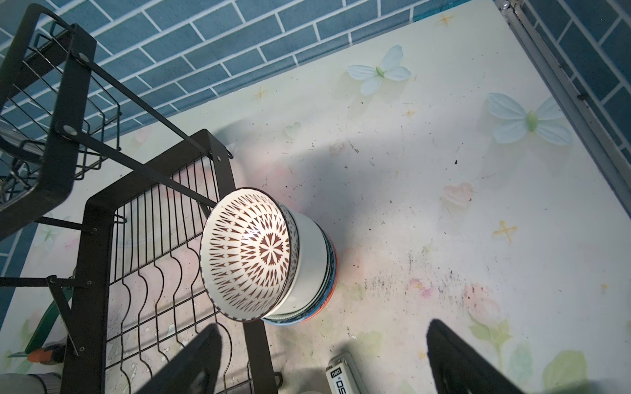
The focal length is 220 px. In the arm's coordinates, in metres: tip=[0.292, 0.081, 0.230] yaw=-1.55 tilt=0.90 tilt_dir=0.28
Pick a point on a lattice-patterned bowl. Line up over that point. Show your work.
Lattice-patterned bowl: at (249, 255)
Going straight down, the gripper lands at: (371, 313)
Gap right in the picture ≈ -0.122 m
Gap up in the picture ≈ 0.060 m
Picture right, in the arm's axes = (cos(yaw), sin(yaw)) = (cos(-1.55), sin(-1.55)) = (0.021, -1.000)
Picture up, in the arm's axes = (-sin(yaw), cos(yaw)) = (1.000, 0.021)
Move = gap right × picture right + gap up × picture up = -0.122 × (0.021, -1.000) + 0.060 × (1.000, 0.021) = (0.057, 0.123) m
New position = tip + move = (0.292, 0.081) + (0.057, 0.123) = (0.349, 0.204) m
Distance to move = √(0.057² + 0.123²) = 0.136 m
Already lined up (within 0.02 m)? 0.136 ≥ 0.02, so no
